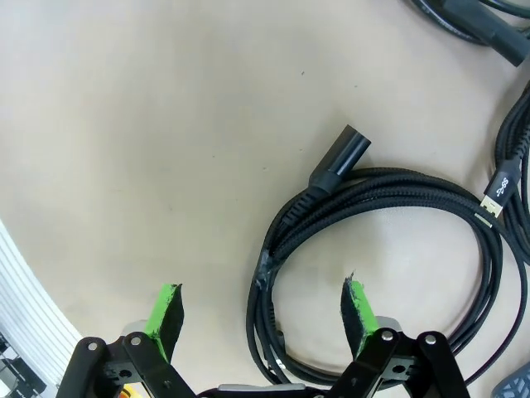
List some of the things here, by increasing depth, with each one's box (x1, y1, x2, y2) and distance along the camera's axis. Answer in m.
1. coiled black cable: [246, 168, 528, 386], 0.138 m
2. white ribbed strip: [0, 221, 82, 386], 0.434 m

